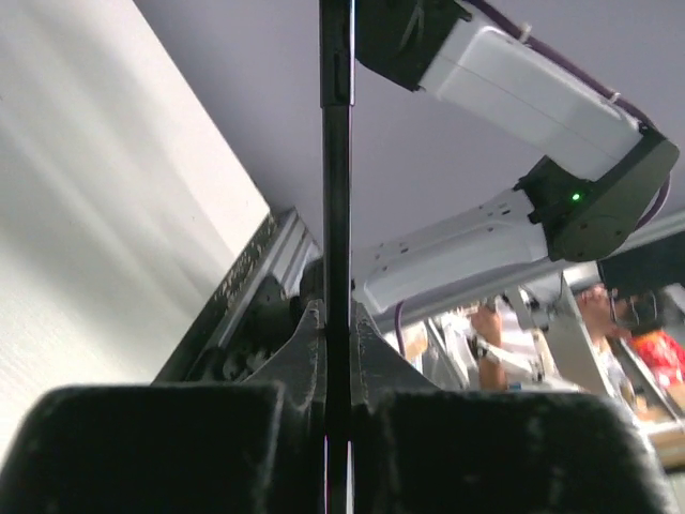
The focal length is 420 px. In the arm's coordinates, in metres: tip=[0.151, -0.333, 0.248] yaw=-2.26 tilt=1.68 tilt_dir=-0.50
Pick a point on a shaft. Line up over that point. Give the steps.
Shaft: at (337, 193)
Going straight down, the gripper lands: left of the picture
Gap right in the picture ≈ -0.049 m, ignoring height (the point only appears right of the landing spot because of the viewpoint)
Gap up in the picture ≈ -0.019 m
Picture right, in the arm's axes = (cos(yaw), sin(yaw)) = (cos(-2.26), sin(-2.26)) = (-0.636, -0.772)
Picture up, in the arm's axes = (-sin(yaw), cos(yaw)) = (0.772, -0.636)
Move = gap right * picture right + gap up * picture up = -0.049 * (-0.636, -0.772) + (-0.019) * (0.772, -0.636) = (0.016, 0.050) m
Target = tip + move = (0.151, -0.333) + (0.016, 0.050) = (0.167, -0.283) m
Length of the move = sqrt(0.016^2 + 0.050^2) = 0.052 m
Lined up already (within 0.02 m)? 0.052 >= 0.02, so no
